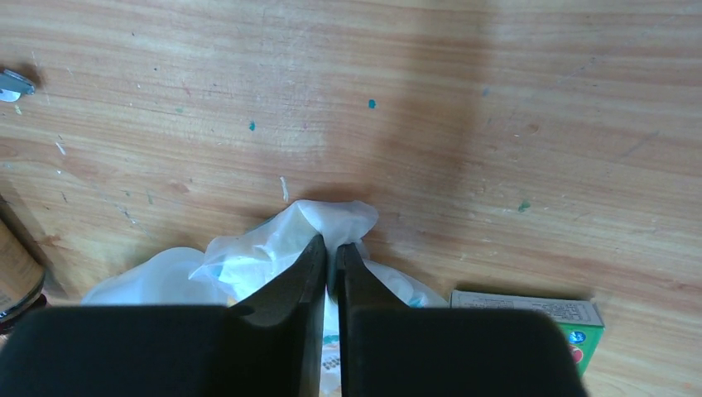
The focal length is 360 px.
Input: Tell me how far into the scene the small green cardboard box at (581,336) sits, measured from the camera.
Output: 0.142 m
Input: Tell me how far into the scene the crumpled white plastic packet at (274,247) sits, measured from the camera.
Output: 0.142 m
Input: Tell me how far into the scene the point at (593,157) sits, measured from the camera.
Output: 0.114 m
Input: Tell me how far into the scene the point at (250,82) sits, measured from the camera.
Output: 0.122 m
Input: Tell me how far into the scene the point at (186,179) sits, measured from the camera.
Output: 0.154 m
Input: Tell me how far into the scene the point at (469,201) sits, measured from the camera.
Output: 0.133 m
